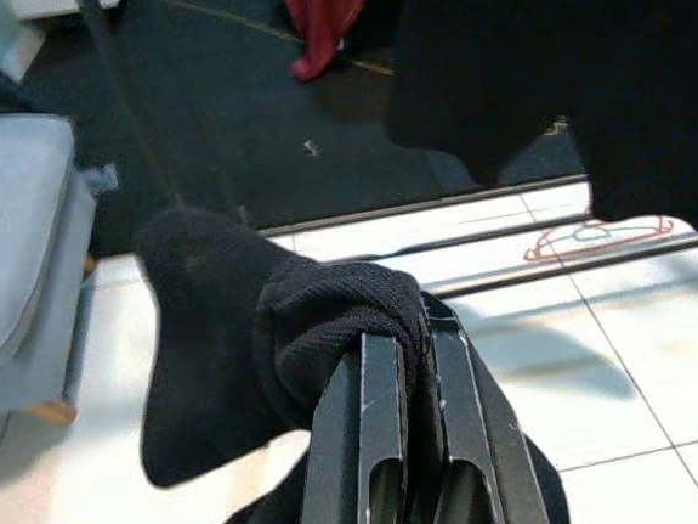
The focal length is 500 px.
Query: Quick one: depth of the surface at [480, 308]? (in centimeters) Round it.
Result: 97cm
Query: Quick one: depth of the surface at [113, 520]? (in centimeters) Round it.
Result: 77cm
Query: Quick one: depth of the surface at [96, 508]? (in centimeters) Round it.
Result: 78cm
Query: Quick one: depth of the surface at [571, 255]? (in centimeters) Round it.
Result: 104cm
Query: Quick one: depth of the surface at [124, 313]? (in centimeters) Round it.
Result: 102cm
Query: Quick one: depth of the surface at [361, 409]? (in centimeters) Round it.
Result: 7cm
